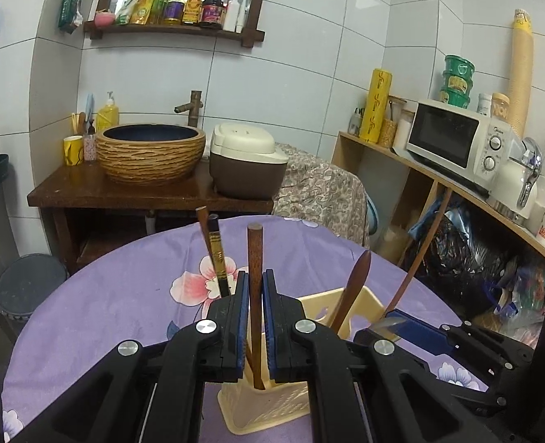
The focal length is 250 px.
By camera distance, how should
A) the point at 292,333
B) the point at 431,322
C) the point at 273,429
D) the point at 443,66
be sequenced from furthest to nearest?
the point at 443,66 > the point at 431,322 > the point at 273,429 > the point at 292,333

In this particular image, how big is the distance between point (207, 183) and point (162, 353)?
2.487ft

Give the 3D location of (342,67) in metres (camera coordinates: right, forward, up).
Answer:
(0.370, 1.082, 0.773)

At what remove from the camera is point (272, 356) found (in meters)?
0.071

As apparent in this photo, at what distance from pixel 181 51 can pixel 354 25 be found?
88.4 centimetres

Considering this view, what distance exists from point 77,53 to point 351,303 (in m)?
1.209

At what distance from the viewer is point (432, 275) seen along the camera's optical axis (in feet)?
2.236

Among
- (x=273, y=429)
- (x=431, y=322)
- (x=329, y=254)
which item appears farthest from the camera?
(x=329, y=254)

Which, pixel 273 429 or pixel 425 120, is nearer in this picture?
pixel 273 429

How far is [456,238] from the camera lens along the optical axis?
0.638m

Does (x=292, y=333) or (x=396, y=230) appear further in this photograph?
(x=396, y=230)

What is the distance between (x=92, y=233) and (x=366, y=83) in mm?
1501

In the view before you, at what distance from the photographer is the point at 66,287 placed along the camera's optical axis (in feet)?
0.969

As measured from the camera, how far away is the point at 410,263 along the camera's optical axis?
0.790 meters

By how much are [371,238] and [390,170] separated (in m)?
0.361

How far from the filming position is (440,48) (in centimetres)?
77.5

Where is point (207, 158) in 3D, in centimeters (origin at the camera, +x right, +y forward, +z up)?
(-26.3, 98.6, 25.4)

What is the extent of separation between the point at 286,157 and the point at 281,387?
67.0 cm

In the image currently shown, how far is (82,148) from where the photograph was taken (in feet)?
2.466

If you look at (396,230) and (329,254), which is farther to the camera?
(396,230)

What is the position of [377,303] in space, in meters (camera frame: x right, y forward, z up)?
(0.099, 0.214, -0.077)

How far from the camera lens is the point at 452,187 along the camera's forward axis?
26.63 inches

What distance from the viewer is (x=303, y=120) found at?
1167 millimetres
